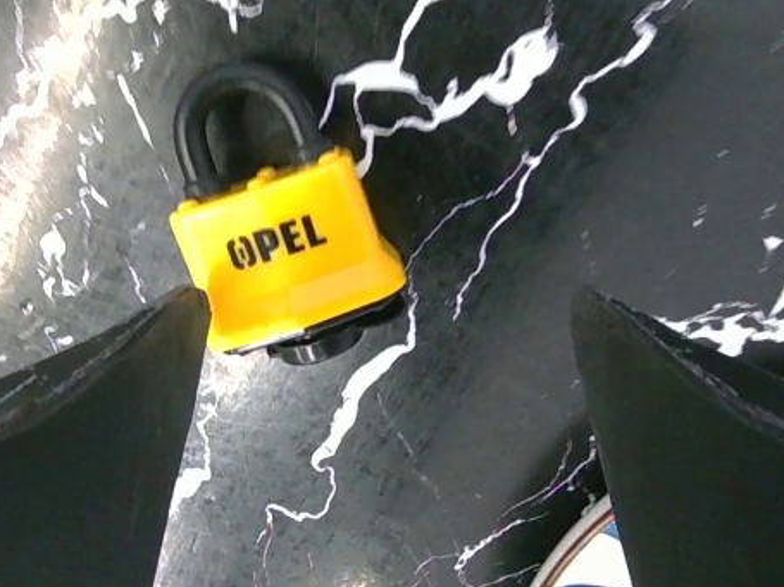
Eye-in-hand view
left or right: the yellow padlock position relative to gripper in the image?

left

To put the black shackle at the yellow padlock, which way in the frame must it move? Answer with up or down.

down

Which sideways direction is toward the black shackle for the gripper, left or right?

left

